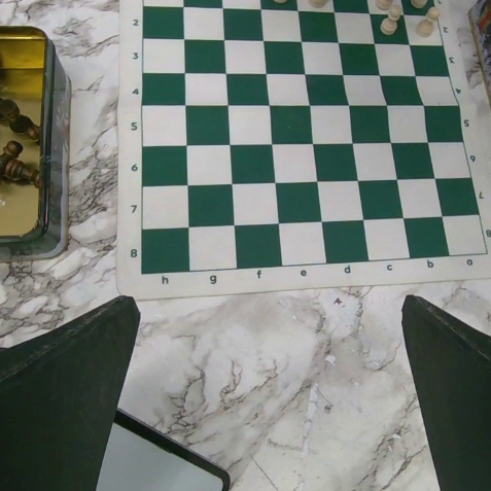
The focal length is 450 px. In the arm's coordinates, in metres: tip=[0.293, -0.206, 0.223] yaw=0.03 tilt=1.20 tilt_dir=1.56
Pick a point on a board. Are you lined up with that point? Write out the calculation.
Board: at (303, 171)
Going straight down, the gripper lands at: (243, 360)
Offset right in the image ≈ 0.046 m
Offset up in the image ≈ 0.161 m
Image right, in the arm's axes = (cos(yaw), sin(yaw)) = (cos(0.03), sin(0.03)) = (1.000, 0.030)
Image up, in the arm's axes = (-sin(yaw), cos(yaw)) = (-0.030, 1.000)
Move = offset right × image right + offset up × image up = 0.046 × (1.000, 0.030) + 0.161 × (-0.030, 1.000) = (0.041, 0.162) m
Target = tip + move = (0.293, -0.206) + (0.041, 0.162) = (0.334, -0.044) m
Distance to move = √(0.041² + 0.162²) = 0.167 m
Lined up (within 0.02 m)? 0.167 ≥ 0.02, so no
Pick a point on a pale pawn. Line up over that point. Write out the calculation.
Pale pawn: at (426, 25)
Going straight down, the gripper lands at: (243, 360)
Offset right in the image ≈ 0.173 m
Offset up in the image ≈ 0.332 m
Image right, in the arm's axes = (cos(yaw), sin(yaw)) = (cos(0.03), sin(0.03)) = (1.000, 0.030)
Image up, in the arm's axes = (-sin(yaw), cos(yaw)) = (-0.030, 1.000)
Move = offset right × image right + offset up × image up = 0.173 × (1.000, 0.030) + 0.332 × (-0.030, 1.000) = (0.163, 0.337) m
Target = tip + move = (0.293, -0.206) + (0.163, 0.337) = (0.456, 0.131) m
Distance to move = √(0.163² + 0.337²) = 0.374 m
Lined up already (within 0.02 m)? 0.374 ≥ 0.02, so no
